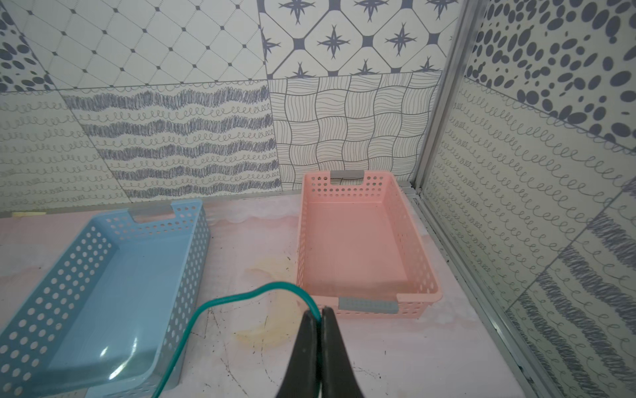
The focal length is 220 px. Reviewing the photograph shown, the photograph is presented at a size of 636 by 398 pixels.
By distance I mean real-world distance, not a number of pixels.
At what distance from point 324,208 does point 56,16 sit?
1.916 ft

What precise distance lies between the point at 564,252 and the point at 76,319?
74.6cm

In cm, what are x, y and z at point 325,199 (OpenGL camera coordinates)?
(2.5, -1.0, -55.5)

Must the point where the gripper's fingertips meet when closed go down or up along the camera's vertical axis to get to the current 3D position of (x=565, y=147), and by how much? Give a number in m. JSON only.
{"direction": "up", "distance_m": 0.109}

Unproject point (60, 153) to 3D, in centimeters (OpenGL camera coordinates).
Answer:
(-58.9, 8.9, -51.2)

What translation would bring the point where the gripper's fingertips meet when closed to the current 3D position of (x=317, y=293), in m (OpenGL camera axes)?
(0.004, -0.110, -0.293)

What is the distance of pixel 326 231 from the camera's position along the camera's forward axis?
1.618 ft

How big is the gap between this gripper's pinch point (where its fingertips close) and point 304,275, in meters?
0.331

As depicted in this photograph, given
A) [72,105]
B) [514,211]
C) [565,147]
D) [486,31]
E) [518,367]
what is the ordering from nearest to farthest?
[565,147], [518,367], [514,211], [486,31], [72,105]

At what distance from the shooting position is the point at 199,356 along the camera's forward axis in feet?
1.071

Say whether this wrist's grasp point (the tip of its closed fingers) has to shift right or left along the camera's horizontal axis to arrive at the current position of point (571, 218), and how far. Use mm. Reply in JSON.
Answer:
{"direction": "right", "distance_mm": 340}

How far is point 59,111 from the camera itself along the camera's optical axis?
462 millimetres

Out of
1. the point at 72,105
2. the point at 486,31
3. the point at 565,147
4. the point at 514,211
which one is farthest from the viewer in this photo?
the point at 72,105

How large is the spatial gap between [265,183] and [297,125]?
181 mm

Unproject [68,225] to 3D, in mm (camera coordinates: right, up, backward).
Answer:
(-587, -69, -528)

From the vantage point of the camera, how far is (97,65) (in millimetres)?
421

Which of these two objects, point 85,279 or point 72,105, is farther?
point 72,105

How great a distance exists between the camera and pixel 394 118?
0.539m

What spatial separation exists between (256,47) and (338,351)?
0.488m

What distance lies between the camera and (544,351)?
1.130ft

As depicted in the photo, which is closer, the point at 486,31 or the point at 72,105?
the point at 486,31

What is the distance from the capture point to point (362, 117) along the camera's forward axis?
530 millimetres

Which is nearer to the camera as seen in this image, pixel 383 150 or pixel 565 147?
pixel 565 147

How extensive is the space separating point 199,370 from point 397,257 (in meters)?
0.370

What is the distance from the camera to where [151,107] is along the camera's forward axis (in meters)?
0.473

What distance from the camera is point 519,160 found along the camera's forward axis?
1.178 feet

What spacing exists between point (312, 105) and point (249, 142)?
0.171 meters
